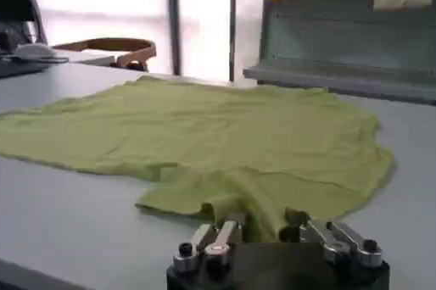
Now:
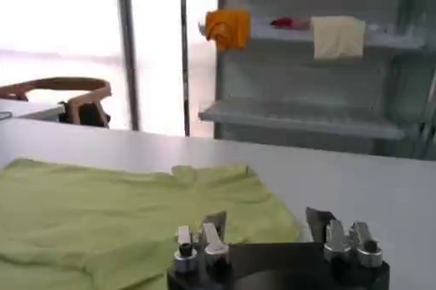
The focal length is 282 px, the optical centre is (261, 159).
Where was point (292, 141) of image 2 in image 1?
hidden
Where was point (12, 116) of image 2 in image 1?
[69, 61]
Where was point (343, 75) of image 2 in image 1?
[402, 33]
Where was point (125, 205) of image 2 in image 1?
[179, 132]
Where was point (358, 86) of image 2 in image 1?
[418, 45]
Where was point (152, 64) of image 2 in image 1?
[196, 23]
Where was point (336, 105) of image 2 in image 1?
[390, 67]
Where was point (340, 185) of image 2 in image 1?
[410, 130]
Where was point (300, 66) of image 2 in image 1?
[353, 23]
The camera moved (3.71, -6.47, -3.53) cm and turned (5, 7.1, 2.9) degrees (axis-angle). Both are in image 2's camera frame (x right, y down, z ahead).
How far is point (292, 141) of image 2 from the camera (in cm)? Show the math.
In image 1: hidden, so can't triangulate
Depth ≈ 161.8 cm
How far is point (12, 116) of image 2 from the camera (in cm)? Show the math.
In image 1: (69, 61)
Lens distortion: too large to triangulate
Depth ≈ 82.6 cm
